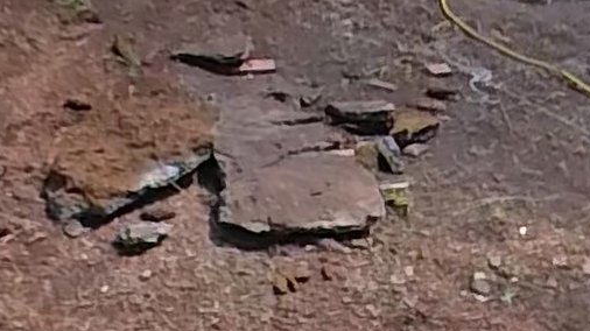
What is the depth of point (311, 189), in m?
1.33
